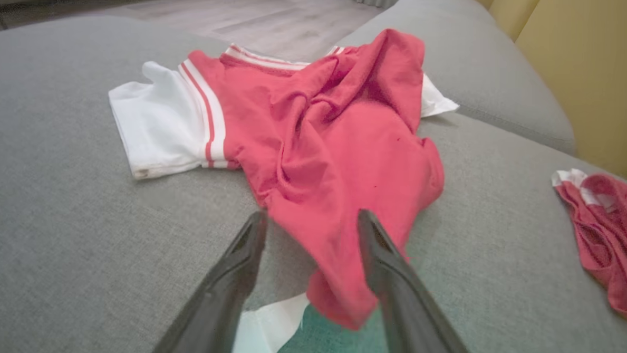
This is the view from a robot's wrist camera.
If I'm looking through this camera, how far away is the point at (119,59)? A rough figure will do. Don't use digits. Thirty-one centimetres
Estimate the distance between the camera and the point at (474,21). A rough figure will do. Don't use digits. One hundred six centimetres
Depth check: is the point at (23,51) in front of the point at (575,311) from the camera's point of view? No
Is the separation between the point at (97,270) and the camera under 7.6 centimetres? No
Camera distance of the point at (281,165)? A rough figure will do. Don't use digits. Eighteen centimetres
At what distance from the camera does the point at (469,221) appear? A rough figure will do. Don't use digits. Nineteen centimetres
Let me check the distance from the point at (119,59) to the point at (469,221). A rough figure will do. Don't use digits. Forty centimetres
